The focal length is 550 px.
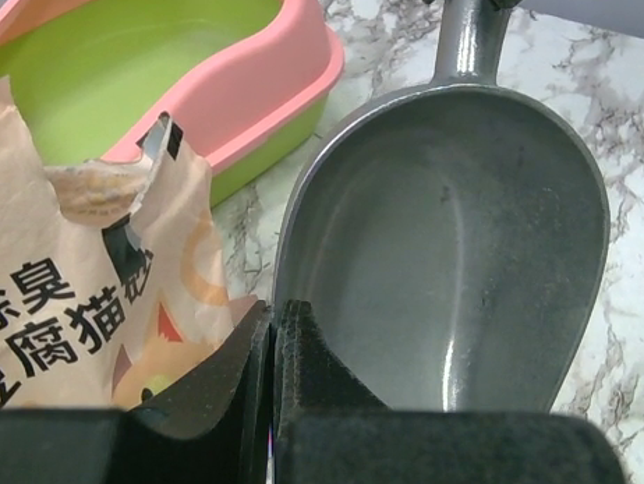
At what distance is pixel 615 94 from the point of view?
575 millimetres

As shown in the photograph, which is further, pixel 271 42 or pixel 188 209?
pixel 271 42

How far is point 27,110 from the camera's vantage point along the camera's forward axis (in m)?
0.56

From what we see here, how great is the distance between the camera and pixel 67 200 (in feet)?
0.97

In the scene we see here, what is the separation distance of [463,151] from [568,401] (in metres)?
0.33

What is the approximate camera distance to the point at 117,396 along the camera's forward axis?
274 millimetres

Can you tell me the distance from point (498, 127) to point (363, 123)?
3.4 cm

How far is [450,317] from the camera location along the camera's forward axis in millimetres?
165

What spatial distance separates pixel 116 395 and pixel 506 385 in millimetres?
201

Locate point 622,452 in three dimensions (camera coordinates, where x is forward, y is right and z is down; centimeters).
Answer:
(38.2, 20.9, 14.6)

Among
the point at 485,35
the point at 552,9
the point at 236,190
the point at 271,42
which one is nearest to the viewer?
the point at 485,35

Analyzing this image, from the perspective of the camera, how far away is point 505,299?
0.16 metres

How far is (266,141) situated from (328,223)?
338 millimetres

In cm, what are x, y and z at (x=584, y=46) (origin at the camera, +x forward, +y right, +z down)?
(61.8, 29.4, -21.9)

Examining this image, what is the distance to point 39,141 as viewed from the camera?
555 mm

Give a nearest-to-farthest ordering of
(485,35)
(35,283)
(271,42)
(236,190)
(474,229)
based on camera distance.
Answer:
(485,35) → (474,229) → (35,283) → (271,42) → (236,190)

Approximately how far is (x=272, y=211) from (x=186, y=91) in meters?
0.15

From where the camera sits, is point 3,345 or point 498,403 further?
point 3,345

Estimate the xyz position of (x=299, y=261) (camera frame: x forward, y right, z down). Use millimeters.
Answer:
(145, -6, 5)

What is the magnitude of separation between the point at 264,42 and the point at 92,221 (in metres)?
0.23

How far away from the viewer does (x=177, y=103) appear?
1.291 feet

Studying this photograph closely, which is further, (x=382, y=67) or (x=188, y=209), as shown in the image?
(x=382, y=67)

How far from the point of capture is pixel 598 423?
394mm
